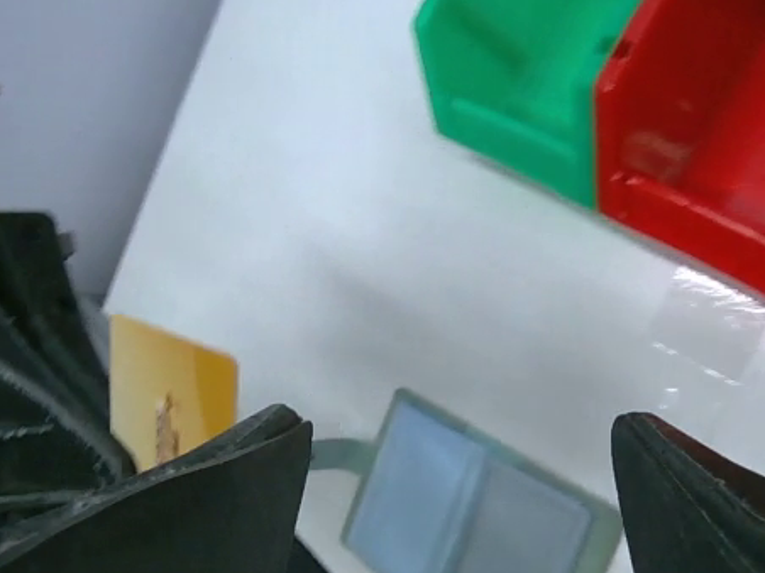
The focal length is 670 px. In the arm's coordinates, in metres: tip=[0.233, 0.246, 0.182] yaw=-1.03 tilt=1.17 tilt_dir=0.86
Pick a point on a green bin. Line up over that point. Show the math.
Green bin: at (517, 27)
Spot straight below the gripper: (703, 443)
Gap right in the image ≈ -0.080 m
Gap up in the image ≈ 0.226 m
Image right, in the arm's axes = (cos(yaw), sin(yaw)) = (cos(-1.03), sin(-1.03)) = (0.515, -0.857)
Image up, in the arm's axes = (-sin(yaw), cos(yaw)) = (0.857, 0.515)
Move = gap right × image right + gap up × image up = -0.080 × (0.515, -0.857) + 0.226 × (0.857, 0.515) = (0.152, 0.185) m
Target = tip + move = (0.233, 0.246) + (0.152, 0.185) = (0.385, 0.431) m
Length of the move = √(0.152² + 0.185²) = 0.239 m
Lined up to begin with (within 0.02 m)? 0.239 ≥ 0.02, so no
